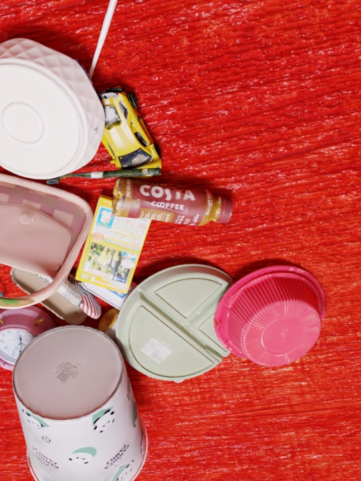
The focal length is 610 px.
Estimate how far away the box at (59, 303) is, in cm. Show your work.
Opposite edges: (11, 268), (82, 322)
Real size ≈ 14.8 cm
Size in pixels = √((82 − 11)² + (322 − 268)²) = 89 px
Depth = focal length × real size ÷ size in pixels = 610 × 14.8 ÷ 89 = 101.4 cm
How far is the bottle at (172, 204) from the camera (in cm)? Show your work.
Opposite edges: (113, 196), (232, 211)
Real size ≈ 17.8 cm
Size in pixels = √((232 − 113)² + (211 − 196)²) = 120 px
Depth = focal length × real size ÷ size in pixels = 610 × 17.8 ÷ 120 = 90.5 cm
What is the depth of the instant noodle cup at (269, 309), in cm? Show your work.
Opposite edges: (214, 315), (324, 315)
Real size ≈ 17.9 cm
Size in pixels = 324 − 214 = 110 px
Depth = focal length × real size ÷ size in pixels = 610 × 17.9 ÷ 110 = 99.3 cm
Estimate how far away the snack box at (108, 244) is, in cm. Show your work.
Opposite edges: (111, 197), (84, 282)
Real size ≈ 14.0 cm
Size in pixels = √((111 − 84)² + (282 − 197)²) = 89 px
Depth = focal length × real size ÷ size in pixels = 610 × 14.0 ÷ 89 = 96.0 cm
